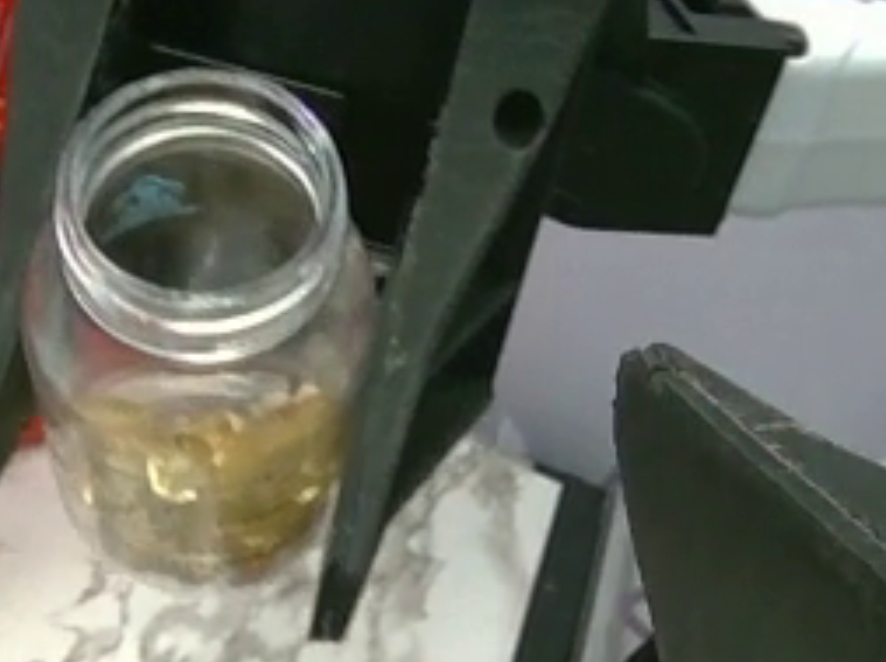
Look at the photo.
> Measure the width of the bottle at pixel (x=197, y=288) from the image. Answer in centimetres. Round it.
5 centimetres
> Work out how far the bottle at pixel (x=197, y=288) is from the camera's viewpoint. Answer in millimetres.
178 millimetres
